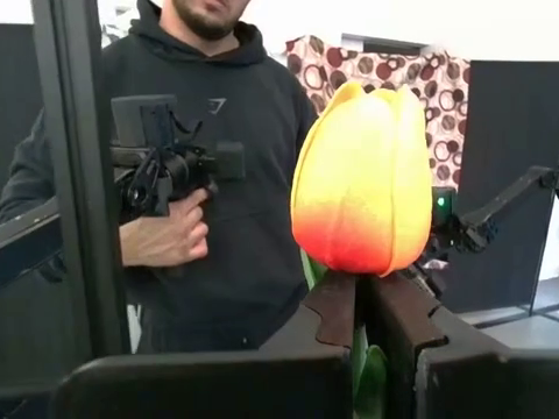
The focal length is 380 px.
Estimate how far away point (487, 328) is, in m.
2.62
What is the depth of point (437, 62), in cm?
223.3
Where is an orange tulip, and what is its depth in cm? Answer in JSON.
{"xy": [361, 175], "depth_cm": 9.0}
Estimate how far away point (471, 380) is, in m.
0.04
